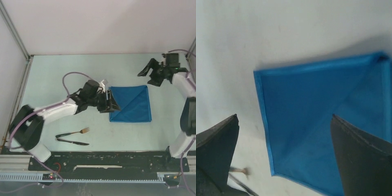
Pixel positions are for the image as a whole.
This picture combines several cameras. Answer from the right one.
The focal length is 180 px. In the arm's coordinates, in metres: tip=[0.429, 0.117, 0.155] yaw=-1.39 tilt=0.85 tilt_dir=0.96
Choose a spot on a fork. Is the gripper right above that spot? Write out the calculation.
Fork: pixel (241, 170)
Spot straight below the gripper: (344, 86)
Offset right in the image ≈ -0.283 m
Offset up in the image ≈ -0.309 m
Image right, in the arm's axes = (cos(yaw), sin(yaw)) = (cos(-1.39), sin(-1.39)) = (0.180, -0.984)
Image up, in the arm's axes = (-sin(yaw), cos(yaw)) = (0.984, 0.180)
Move = offset right × image right + offset up × image up = -0.283 × (0.180, -0.984) + (-0.309) × (0.984, 0.180) = (-0.355, 0.223) m
New position = tip + move = (0.429, 0.117) + (-0.355, 0.223) = (0.074, 0.340) m
Distance to move = √((-0.355)² + 0.223²) = 0.419 m
Lined up (within 0.02 m)? 0.419 ≥ 0.02, so no
